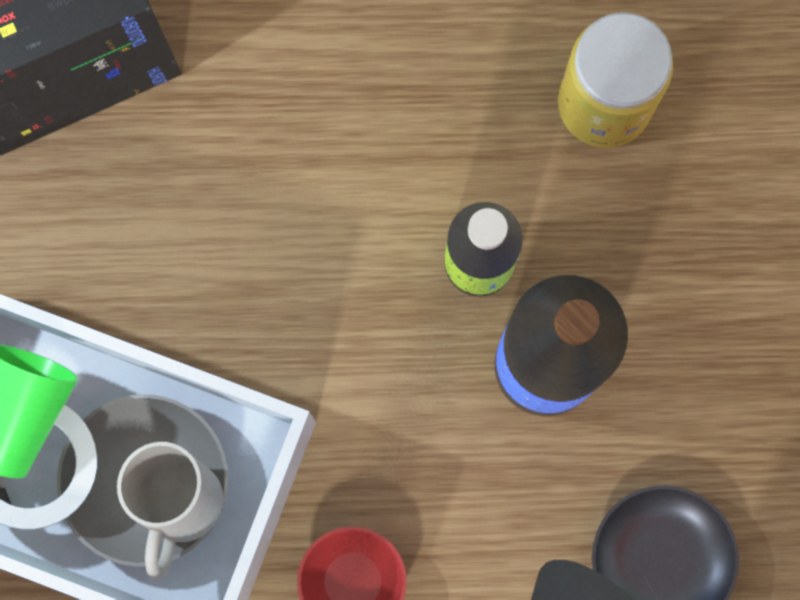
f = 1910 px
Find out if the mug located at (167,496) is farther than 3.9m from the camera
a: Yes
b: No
b
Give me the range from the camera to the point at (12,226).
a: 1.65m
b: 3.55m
a
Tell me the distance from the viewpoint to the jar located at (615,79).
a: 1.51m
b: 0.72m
a
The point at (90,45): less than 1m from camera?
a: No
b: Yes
a
